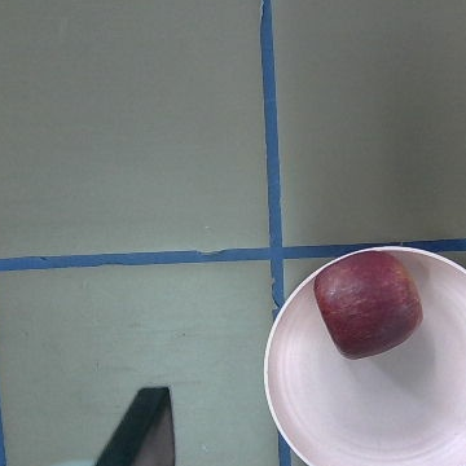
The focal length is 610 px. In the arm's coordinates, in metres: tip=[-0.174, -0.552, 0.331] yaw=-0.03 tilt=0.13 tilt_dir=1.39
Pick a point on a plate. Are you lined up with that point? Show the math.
Plate: pixel (392, 422)
Where the gripper would land: (327, 279)
Gap right in the picture ~ 0.055 m
Gap up in the picture ~ -0.127 m
Picture right, in the arm's axes = (cos(yaw), sin(yaw)) = (cos(-0.03), sin(-0.03)) = (1.000, -0.030)
Picture up, in the arm's axes = (-sin(yaw), cos(yaw)) = (0.030, 1.000)
Move = gap right * picture right + gap up * picture up = 0.055 * (1.000, -0.030) + (-0.127) * (0.030, 1.000) = (0.051, -0.129) m
Goal = tip + move = (-0.174, -0.552) + (0.051, -0.129) = (-0.123, -0.681) m
Distance to move = sqrt(0.051**2 + (-0.129)**2) = 0.139 m
Lined up (within 0.02 m)? 0.139 >= 0.02, so no
